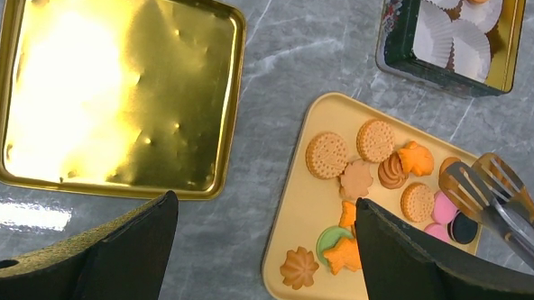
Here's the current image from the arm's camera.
In image coordinates, the orange cookie at pixel (326, 154) lies on the following side of the gripper: right.
The green cookie at pixel (333, 233) is the target; the vertical direction the orange cookie at pixel (326, 154) needs to travel in the image is down.
With respect to the green cookie at pixel (333, 233), the fingertips show up on the left side of the frame.
